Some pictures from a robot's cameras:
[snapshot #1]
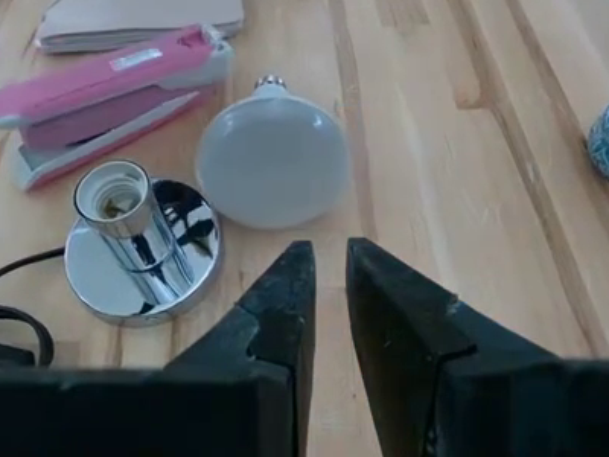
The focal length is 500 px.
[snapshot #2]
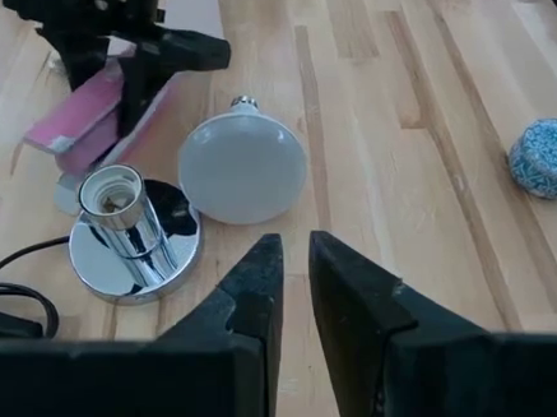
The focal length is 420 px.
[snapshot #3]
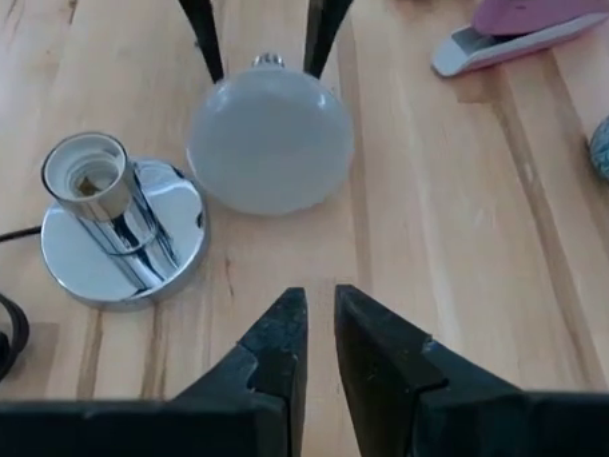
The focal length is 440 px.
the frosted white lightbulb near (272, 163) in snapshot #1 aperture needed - 9 centimetres
